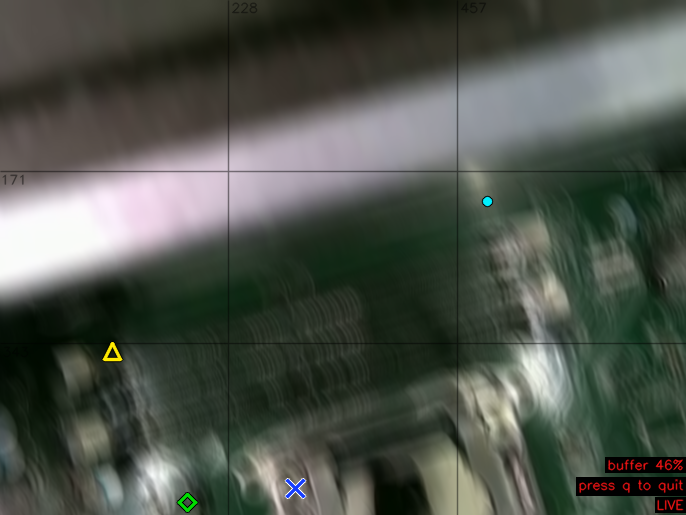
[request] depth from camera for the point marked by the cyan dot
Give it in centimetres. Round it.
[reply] 18 cm.
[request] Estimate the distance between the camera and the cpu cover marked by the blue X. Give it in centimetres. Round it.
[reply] 17 cm.
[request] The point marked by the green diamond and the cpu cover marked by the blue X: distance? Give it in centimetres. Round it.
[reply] 3 cm.
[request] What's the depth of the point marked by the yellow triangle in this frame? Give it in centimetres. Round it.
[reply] 17 cm.
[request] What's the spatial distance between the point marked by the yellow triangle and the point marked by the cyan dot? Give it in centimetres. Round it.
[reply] 13 cm.
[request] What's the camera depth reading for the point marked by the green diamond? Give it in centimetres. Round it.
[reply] 17 cm.
